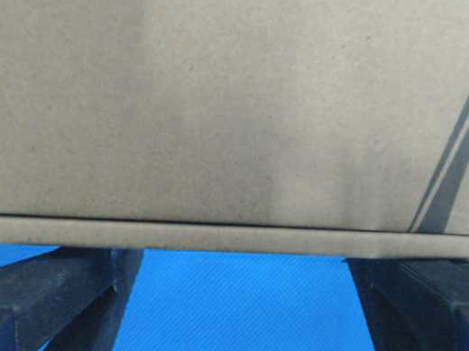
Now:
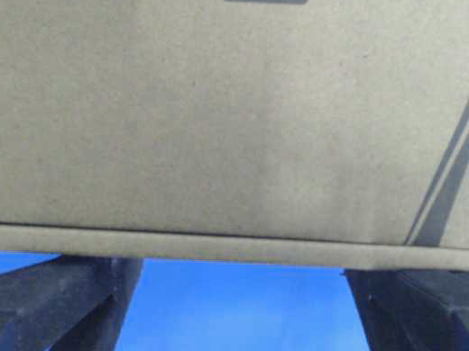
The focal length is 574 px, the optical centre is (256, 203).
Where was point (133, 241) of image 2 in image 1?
moved
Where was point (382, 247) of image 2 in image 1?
moved
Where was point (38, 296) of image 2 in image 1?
on the gripper
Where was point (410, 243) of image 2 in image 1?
moved
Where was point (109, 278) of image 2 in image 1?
on the gripper
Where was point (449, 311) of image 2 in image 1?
on the gripper
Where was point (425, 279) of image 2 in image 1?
on the gripper
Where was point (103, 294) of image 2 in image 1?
on the gripper
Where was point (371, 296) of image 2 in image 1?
on the gripper
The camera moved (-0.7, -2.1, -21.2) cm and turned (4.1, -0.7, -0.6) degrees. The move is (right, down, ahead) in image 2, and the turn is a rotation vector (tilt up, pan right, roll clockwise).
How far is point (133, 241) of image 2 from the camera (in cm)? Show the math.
In image 1: it moved, so can't triangulate
Estimated depth ≈ 10.2 cm
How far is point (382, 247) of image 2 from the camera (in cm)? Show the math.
In image 1: it moved, so can't triangulate
Estimated depth ≈ 10.5 cm
